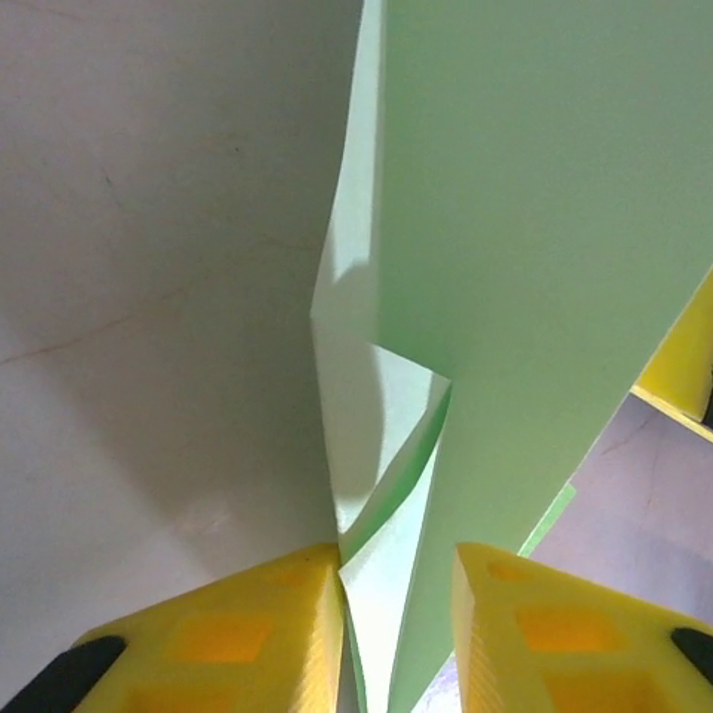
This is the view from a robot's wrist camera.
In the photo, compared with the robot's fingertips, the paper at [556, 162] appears higher.
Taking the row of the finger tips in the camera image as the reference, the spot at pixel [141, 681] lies below it.
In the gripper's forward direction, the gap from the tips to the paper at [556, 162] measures 2.7 centimeters.
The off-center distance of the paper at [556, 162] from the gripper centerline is 2.5 centimeters right.
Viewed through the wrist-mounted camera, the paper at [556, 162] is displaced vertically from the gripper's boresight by 6.0 centimeters up.
